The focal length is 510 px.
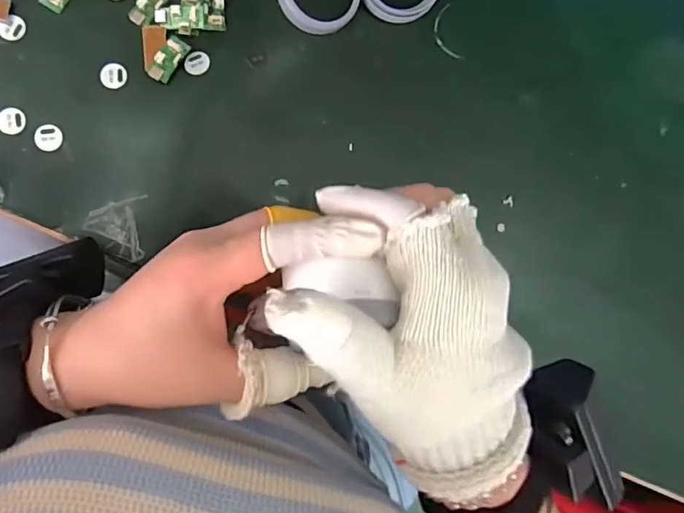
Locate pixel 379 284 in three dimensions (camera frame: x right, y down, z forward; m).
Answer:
(0.015, 0.011, 0.228)

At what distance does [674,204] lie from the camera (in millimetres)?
425

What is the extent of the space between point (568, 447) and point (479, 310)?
0.099 meters

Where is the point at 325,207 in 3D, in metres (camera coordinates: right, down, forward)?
(-0.009, -0.023, 0.238)

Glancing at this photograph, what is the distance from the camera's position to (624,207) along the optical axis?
414 millimetres

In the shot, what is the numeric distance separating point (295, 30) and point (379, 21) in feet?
0.205

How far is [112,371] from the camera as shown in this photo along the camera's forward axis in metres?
0.209

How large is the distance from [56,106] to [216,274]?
18.3cm

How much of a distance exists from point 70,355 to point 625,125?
415 millimetres

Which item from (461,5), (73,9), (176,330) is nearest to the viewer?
(176,330)

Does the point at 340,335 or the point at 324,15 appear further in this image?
the point at 324,15

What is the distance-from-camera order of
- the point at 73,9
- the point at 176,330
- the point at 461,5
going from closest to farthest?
1. the point at 176,330
2. the point at 73,9
3. the point at 461,5

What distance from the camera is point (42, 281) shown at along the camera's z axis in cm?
25.6

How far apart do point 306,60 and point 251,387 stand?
0.723 ft

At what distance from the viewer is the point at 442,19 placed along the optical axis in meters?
0.366

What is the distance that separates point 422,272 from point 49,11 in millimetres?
288

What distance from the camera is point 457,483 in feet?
0.782

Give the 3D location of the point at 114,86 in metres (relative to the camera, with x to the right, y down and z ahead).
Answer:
(-0.150, -0.112, 0.306)

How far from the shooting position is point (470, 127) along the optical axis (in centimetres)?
37.5

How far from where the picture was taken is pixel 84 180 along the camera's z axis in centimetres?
30.3

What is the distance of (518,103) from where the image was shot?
1.274ft

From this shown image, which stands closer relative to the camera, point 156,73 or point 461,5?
point 156,73

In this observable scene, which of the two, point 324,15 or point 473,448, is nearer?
point 473,448
